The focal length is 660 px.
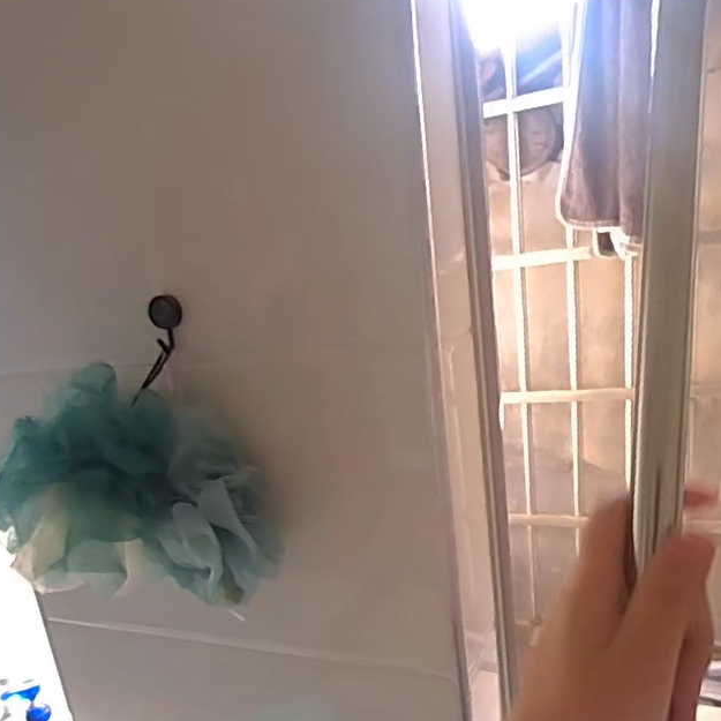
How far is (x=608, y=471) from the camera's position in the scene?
4.559ft

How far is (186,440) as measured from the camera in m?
0.540

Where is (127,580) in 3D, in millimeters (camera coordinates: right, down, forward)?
(-189, 184, 513)

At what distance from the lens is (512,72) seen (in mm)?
1317

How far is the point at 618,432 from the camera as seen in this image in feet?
4.535

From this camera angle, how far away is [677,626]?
0.210m

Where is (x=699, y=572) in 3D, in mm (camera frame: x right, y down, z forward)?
(117, 75, 213)

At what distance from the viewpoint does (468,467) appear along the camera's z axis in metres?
0.584

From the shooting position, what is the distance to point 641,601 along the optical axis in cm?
21.5

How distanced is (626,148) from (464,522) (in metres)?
0.547

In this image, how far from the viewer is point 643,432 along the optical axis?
9.47 inches

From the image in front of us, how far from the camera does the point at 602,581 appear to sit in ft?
0.747

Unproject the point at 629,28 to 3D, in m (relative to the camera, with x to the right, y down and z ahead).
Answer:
(0.315, -0.371, 0.837)
